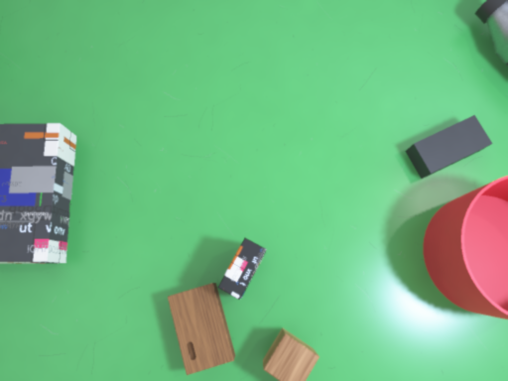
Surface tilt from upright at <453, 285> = 1 degree
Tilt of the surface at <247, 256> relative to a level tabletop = 0 degrees
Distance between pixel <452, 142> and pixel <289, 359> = 9.4 in
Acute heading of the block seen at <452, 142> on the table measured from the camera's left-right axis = 25 degrees
